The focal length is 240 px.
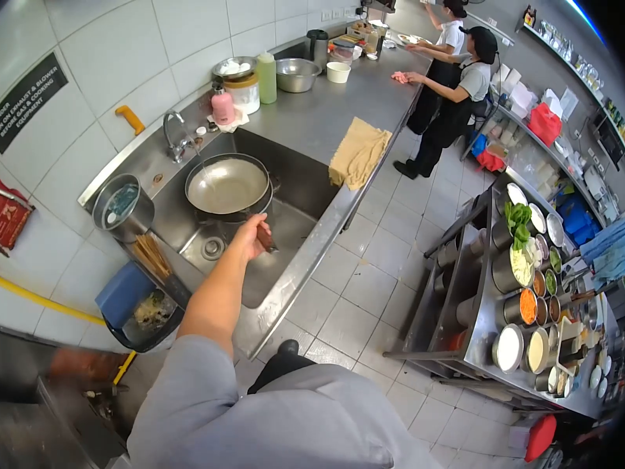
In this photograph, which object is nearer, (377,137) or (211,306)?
(211,306)

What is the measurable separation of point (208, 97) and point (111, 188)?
0.51m

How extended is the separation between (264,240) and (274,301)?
0.16 m

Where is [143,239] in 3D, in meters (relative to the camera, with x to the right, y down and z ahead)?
(-0.474, 0.014, 0.560)

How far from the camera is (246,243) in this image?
21.99 inches

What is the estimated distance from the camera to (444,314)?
0.99m

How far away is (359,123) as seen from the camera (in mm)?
928

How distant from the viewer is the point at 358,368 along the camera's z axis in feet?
4.39

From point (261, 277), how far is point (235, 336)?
20.33 inches

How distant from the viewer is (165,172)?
2.415ft

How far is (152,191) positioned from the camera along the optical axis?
0.69 meters

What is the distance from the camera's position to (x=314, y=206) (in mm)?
1108

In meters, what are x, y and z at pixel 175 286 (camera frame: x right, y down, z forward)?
(-0.347, 0.132, 0.533)

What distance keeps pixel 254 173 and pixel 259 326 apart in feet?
1.72

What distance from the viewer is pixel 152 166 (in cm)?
70.6

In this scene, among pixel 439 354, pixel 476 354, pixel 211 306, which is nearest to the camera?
pixel 211 306

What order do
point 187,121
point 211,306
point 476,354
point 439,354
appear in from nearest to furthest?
point 211,306
point 476,354
point 187,121
point 439,354

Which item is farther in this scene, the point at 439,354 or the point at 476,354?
the point at 439,354

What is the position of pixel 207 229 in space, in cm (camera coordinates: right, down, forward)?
(-45.6, -2.1, 98.3)

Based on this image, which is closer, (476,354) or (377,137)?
(476,354)

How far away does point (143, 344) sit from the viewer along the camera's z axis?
29.74 inches

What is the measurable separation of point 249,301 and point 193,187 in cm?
49.8

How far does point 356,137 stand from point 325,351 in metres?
1.20
